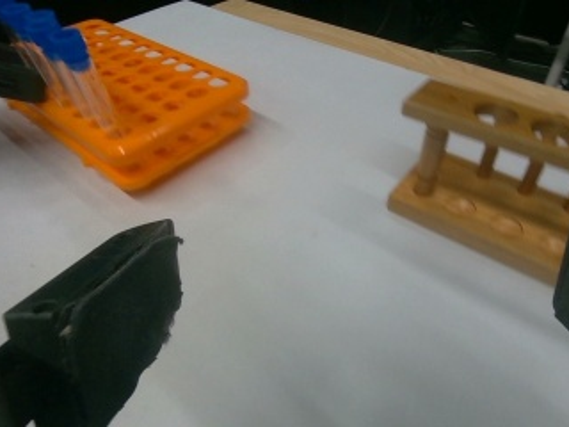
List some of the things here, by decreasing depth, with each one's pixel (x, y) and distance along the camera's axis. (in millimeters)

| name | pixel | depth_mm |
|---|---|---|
| orange test tube rack | [173, 109] | 294 |
| blue-capped test tube | [79, 75] | 223 |

